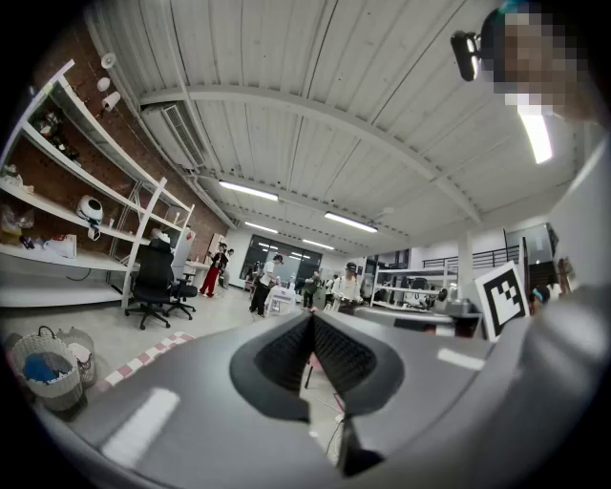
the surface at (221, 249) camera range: 348.6 cm
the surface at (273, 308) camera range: 406.1 cm
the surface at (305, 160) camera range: 200.8 cm
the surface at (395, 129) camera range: 116.0 cm
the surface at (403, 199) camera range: 219.1 cm
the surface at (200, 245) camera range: 401.3 cm
